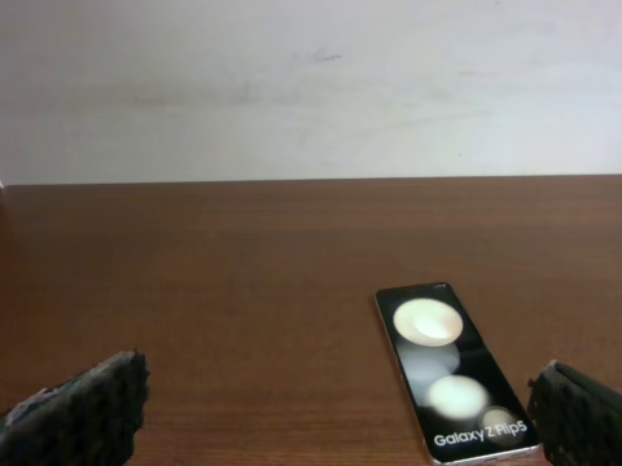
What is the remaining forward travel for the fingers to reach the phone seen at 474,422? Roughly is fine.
5 in from the fingertips.

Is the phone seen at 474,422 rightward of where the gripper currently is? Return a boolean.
true

